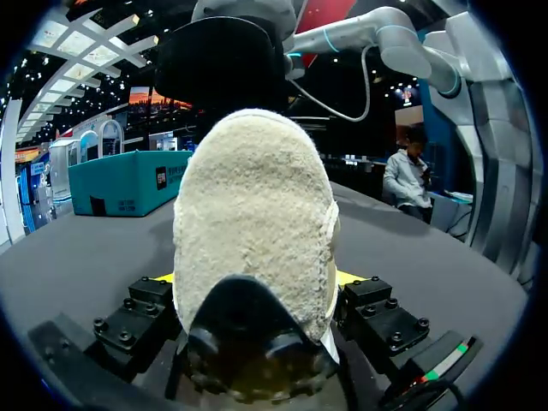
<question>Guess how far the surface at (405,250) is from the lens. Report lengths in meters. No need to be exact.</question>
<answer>0.19m</answer>
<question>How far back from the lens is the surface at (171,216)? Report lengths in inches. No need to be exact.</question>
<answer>13in</answer>
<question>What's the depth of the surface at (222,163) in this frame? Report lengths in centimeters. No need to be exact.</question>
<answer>6cm</answer>
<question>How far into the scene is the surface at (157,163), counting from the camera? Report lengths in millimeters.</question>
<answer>372mm</answer>
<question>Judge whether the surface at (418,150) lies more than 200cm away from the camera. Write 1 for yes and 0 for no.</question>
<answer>0</answer>
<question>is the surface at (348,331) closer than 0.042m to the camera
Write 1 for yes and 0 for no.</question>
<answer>0</answer>
